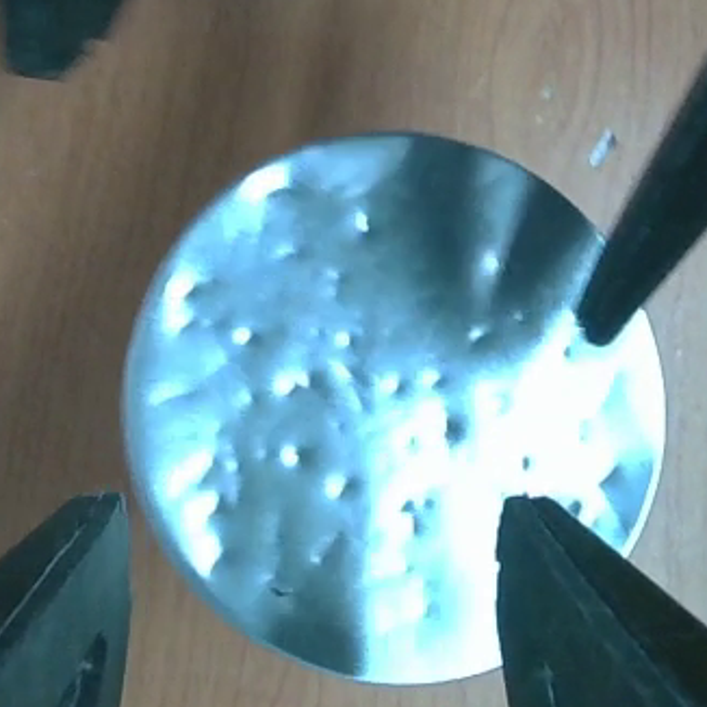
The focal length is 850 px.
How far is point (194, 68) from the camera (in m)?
0.206
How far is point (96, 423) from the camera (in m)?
0.187
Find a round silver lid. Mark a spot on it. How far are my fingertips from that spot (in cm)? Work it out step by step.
Where the fingertips would meet: pixel (317, 550), depth ≈ 9.5 cm
Round silver lid: pixel (358, 369), depth ≈ 12.8 cm
Ahead = object depth - fingertip depth = 12.8 - 9.5 = 3.3 cm
Right of the fingertips ≈ 0.7 cm
Down from the fingertips ≈ -1.6 cm
Straight-line distance = sqrt(ahead^2 + right^2 + down^2) = sqrt(3.3^2 + 0.7^2 + (-1.6)^2) = 3.7 cm
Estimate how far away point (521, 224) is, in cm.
13.6
